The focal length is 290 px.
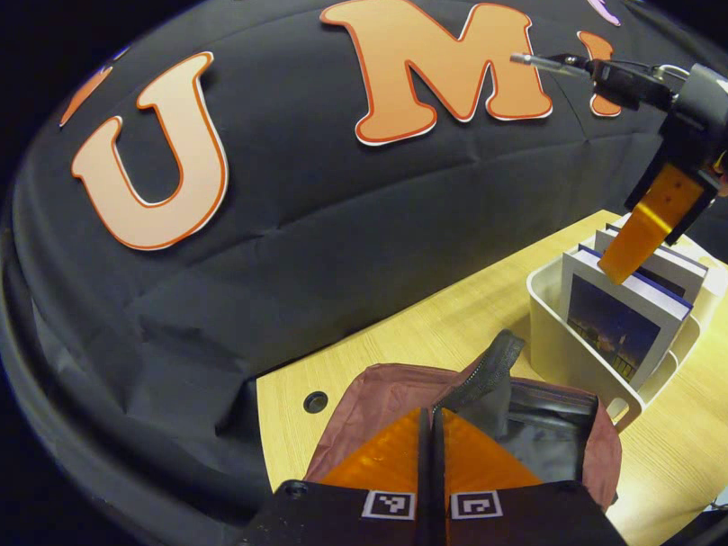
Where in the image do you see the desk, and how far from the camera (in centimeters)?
[404, 337], 56.8 centimeters

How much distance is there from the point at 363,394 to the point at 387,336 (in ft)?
0.743

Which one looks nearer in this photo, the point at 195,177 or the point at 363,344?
the point at 195,177

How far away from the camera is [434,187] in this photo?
1.477ft

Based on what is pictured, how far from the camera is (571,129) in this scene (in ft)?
1.382

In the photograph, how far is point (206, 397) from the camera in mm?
479

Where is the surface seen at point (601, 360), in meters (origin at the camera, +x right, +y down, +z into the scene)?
(0.255, 0.105, 0.220)

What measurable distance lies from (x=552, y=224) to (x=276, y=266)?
66.9cm

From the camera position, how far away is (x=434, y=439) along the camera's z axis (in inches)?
3.88

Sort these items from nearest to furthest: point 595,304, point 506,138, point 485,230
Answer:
point 595,304
point 506,138
point 485,230

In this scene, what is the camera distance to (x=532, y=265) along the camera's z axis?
0.606 meters

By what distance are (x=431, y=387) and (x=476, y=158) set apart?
42.5 cm

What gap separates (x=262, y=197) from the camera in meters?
0.377

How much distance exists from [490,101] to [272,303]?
536mm

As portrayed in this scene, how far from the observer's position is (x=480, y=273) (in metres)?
0.649

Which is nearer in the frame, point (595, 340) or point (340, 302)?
point (595, 340)

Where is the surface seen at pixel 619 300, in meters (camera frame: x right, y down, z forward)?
(0.250, 0.025, 0.201)

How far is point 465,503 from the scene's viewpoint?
51mm
